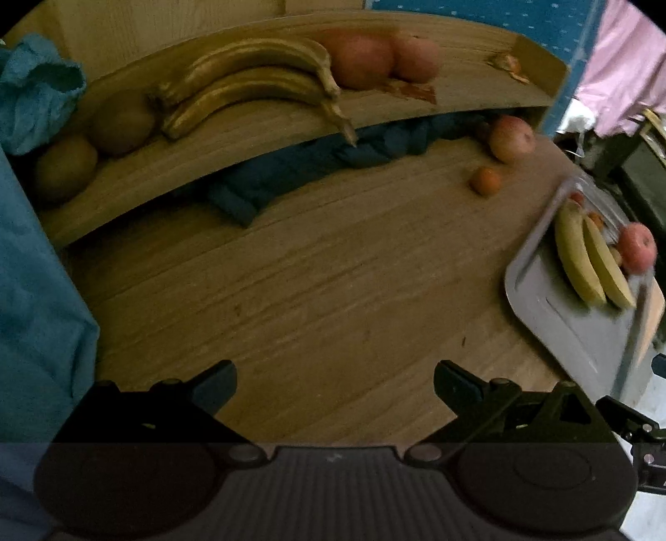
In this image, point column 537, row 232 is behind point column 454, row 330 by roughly 3 cm.
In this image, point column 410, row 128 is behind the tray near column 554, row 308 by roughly 4 cm.
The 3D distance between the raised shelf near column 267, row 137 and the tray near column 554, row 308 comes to 30 cm.
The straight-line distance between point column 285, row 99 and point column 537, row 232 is 28 cm.
